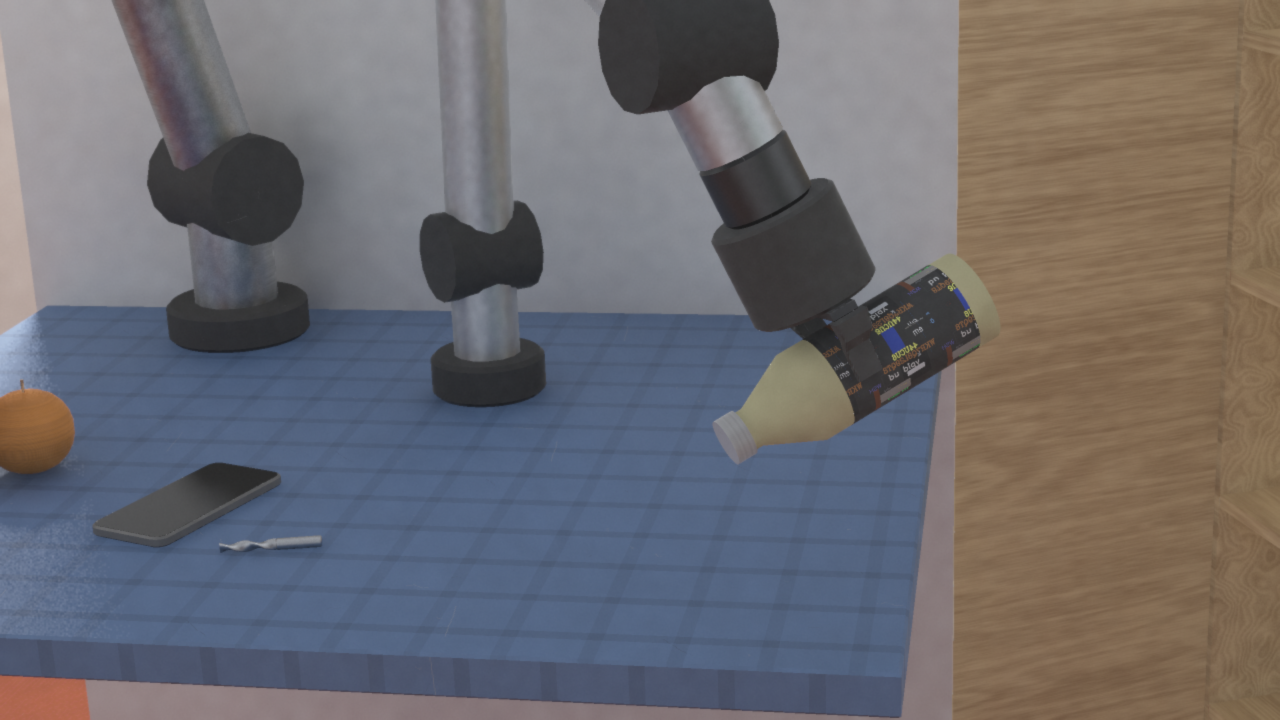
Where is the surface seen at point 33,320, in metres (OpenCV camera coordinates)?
(-0.595, -0.039, 2.035)

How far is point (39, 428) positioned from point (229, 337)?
330 mm

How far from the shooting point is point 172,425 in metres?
1.717

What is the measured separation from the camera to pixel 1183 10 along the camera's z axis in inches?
79.11

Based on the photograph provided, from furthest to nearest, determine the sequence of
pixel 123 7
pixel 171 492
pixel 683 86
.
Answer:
pixel 123 7 → pixel 171 492 → pixel 683 86

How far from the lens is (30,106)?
2.022 meters

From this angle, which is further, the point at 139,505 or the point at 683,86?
the point at 139,505

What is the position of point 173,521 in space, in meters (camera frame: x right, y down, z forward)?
(-0.335, 0.116, 1.489)

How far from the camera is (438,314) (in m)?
2.001

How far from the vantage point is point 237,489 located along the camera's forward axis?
5.072ft

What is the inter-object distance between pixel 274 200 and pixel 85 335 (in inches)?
9.59

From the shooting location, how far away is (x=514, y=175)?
1.959m

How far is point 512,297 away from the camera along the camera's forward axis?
173.5 centimetres

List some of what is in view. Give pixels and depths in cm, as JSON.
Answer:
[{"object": "bottle", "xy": [902, 343], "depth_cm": 124.8}]

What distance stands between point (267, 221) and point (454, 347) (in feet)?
0.857

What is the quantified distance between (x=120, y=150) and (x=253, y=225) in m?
0.220

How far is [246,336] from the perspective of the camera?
1900mm
